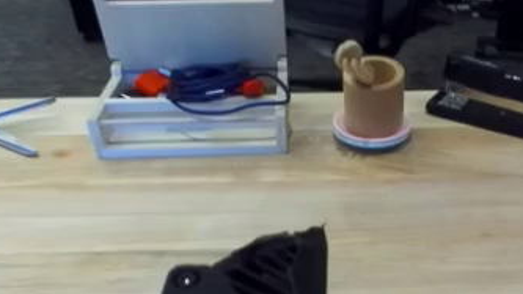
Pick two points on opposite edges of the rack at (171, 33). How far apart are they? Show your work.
Real size ≈ 18.6 cm
Edges: (112, 62), (285, 58)
Apparent size = √((285 - 112)² + (62 - 58)²) = 173 px
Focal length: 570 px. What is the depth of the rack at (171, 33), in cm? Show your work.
Distance from the camera = focal length · real size / apparent size = 570 · 18.6 / 173 = 61.3 cm
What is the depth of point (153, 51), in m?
0.61
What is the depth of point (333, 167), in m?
0.54
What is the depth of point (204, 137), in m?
0.56
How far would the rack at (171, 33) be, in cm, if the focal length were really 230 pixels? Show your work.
Distance from the camera = focal length · real size / apparent size = 230 · 18.6 / 173 = 24.7 cm
